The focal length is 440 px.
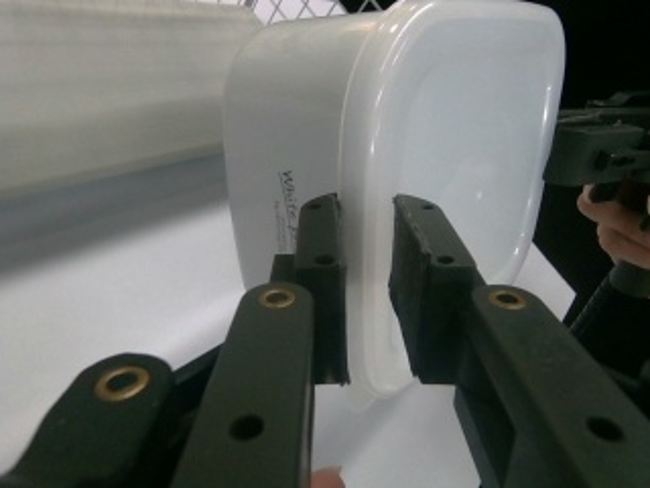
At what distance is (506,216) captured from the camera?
0.18 metres

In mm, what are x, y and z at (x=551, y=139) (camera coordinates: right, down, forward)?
(95, -44, 181)

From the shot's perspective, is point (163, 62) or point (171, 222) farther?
point (163, 62)

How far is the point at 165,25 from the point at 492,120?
309 mm

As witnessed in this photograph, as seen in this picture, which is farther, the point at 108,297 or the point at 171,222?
the point at 171,222

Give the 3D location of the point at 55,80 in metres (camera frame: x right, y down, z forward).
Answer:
(-0.168, -0.102, 0.278)

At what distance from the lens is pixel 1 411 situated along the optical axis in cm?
19.3

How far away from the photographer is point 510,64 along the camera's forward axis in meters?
0.15

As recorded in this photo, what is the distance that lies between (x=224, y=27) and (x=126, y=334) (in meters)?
0.30

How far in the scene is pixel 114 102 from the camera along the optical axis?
294 mm

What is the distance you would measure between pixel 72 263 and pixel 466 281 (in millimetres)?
229

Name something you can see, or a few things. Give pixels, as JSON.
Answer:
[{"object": "white lidded container", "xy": [395, 153]}]

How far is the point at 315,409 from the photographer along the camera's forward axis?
27.3 centimetres

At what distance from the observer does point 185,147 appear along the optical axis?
307 millimetres

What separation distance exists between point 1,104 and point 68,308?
12.4 centimetres

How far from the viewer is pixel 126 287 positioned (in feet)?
0.82

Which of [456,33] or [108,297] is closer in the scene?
[456,33]

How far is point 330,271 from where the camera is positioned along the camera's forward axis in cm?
7.9
